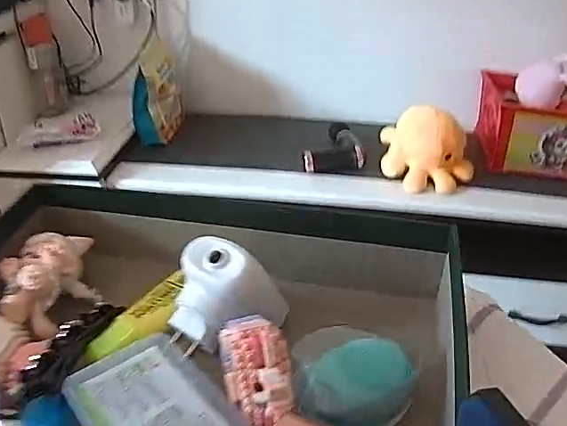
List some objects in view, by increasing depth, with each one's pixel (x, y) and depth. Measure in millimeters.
1. white plastic device: [224, 282], 278 mm
2. orange octopus plush toy: [425, 143], 1005 mm
3. clear plastic bottle: [49, 77], 1297 mm

